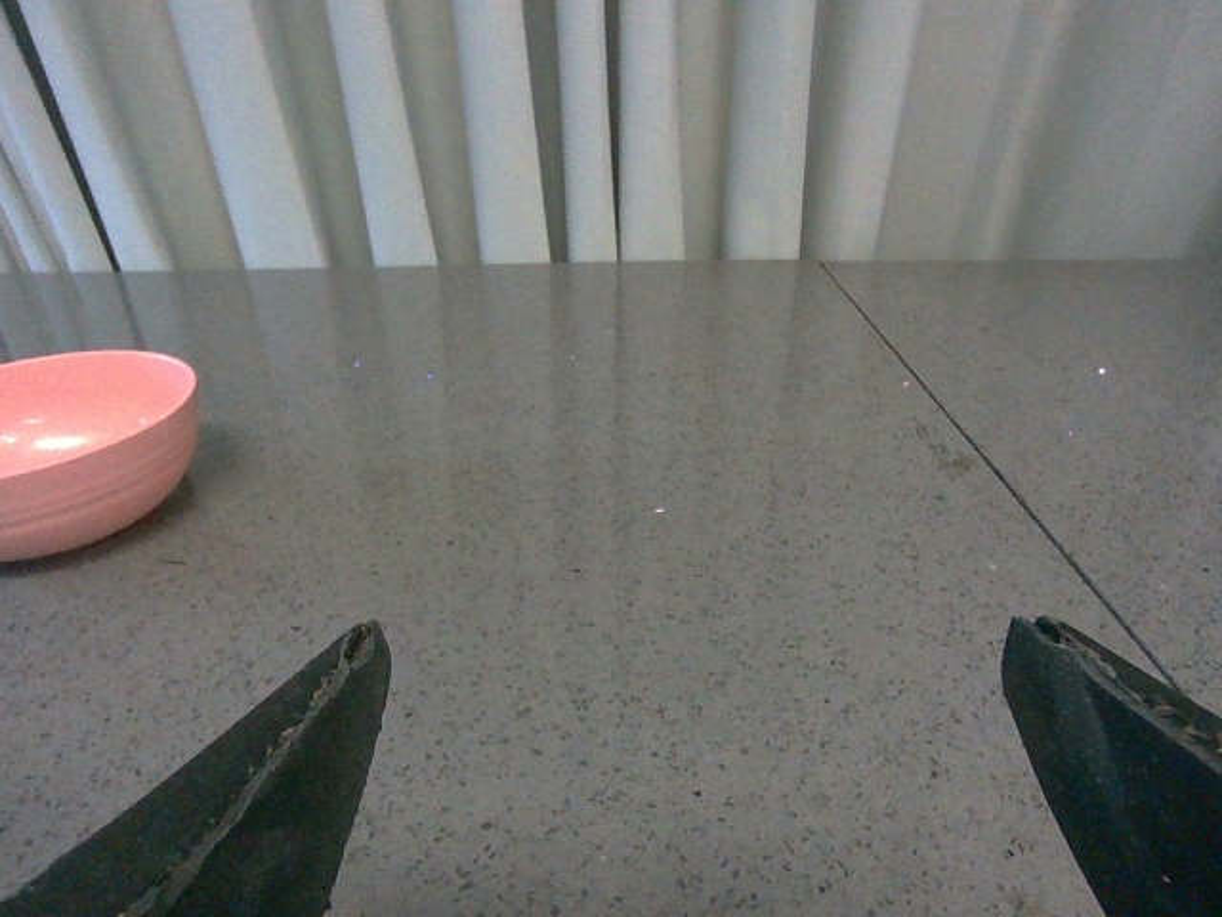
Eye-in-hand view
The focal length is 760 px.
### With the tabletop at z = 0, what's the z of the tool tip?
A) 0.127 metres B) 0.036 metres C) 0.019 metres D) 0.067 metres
A) 0.127 metres

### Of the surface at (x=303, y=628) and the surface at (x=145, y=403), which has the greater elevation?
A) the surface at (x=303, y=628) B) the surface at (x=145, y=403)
B) the surface at (x=145, y=403)

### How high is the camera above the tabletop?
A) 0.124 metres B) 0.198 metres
B) 0.198 metres

